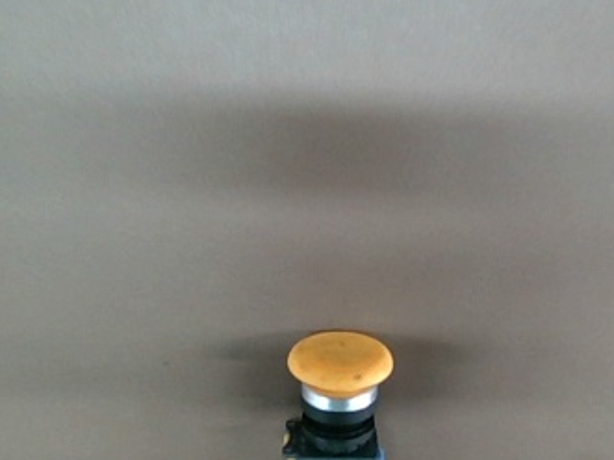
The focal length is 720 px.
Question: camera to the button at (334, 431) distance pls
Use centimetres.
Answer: 26.1

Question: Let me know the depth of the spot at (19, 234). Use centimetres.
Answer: 27.7

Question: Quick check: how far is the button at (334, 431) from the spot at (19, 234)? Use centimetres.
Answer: 13.6

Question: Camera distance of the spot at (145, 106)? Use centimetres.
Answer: 26.3

